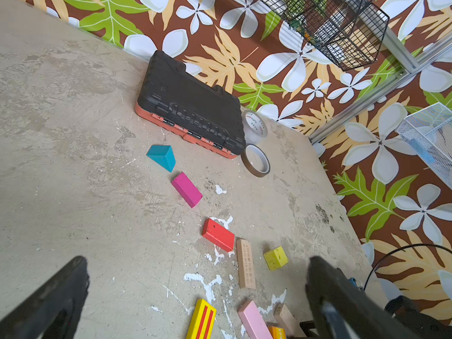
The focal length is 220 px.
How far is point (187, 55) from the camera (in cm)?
64.0
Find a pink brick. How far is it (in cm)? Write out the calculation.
Location: (182, 183)
Edge pixels: (176, 177), (197, 202)
Apparent span = √((197 - 176)² + (202 - 177)²) = 33 px
True span ≈ 5.9 cm
Depth = focal length × true span / apparent span = 220 × 5.9 / 33 = 39.3 cm
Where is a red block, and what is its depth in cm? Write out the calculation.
Location: (215, 232)
Edge pixels: (204, 225), (233, 245)
Apparent span = √((233 - 204)² + (245 - 225)²) = 35 px
True span ≈ 6.5 cm
Depth = focal length × true span / apparent span = 220 × 6.5 / 35 = 40.9 cm
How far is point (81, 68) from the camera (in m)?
0.453
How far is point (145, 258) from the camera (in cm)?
32.4
